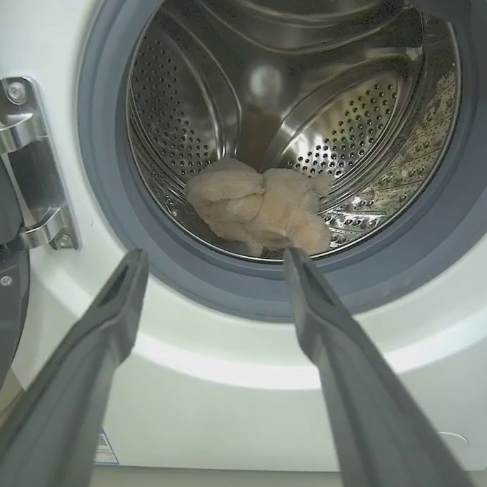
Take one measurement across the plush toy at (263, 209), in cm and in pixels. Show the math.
Real size ≈ 20.4 cm
Edges: (187, 196), (324, 221)
Size in pixels = sqrt((324 - 187)^2 + (221 - 196)^2) = 139 px
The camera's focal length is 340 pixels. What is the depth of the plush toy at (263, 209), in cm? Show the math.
Distance from the camera = focal length * real size / size in pixels = 340 * 20.4 / 139 = 49.9 cm
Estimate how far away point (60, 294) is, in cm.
32.1
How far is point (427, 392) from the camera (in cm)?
36.8
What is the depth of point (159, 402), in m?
0.401
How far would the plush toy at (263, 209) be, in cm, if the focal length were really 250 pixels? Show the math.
Distance from the camera = focal length * real size / size in pixels = 250 * 20.4 / 139 = 36.7 cm
